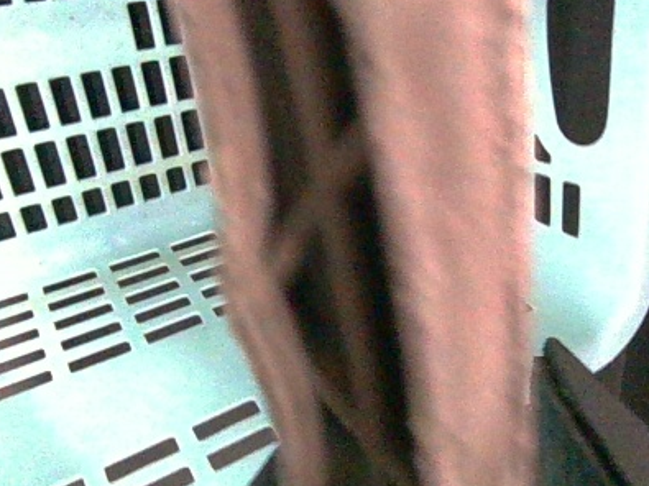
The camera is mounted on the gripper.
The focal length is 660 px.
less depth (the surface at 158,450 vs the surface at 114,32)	The surface at 158,450
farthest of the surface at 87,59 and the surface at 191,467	The surface at 87,59
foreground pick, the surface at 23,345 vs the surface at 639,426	The surface at 639,426
